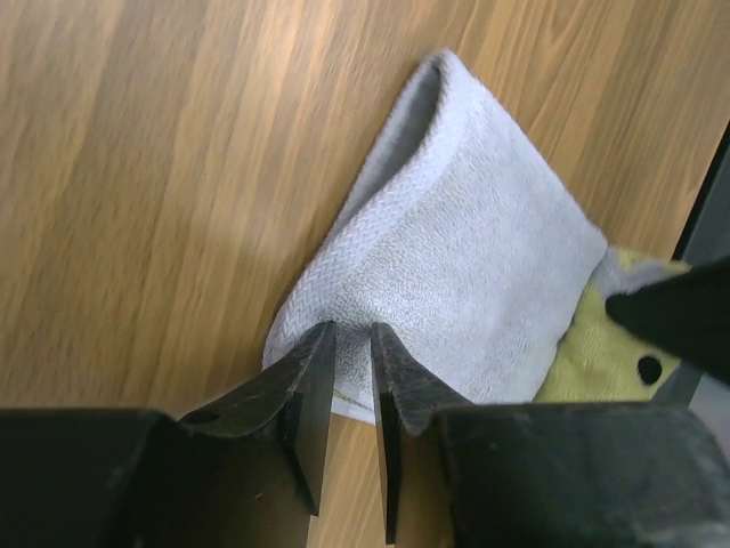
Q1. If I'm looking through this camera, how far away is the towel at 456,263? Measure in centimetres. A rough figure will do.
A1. 18 cm

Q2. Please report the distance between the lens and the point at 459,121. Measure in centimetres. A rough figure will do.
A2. 15 cm

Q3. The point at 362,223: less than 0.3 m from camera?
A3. yep

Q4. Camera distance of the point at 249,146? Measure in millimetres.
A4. 123 mm

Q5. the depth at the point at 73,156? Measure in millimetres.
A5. 101 mm

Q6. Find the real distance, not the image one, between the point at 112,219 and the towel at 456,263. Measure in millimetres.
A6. 118 mm

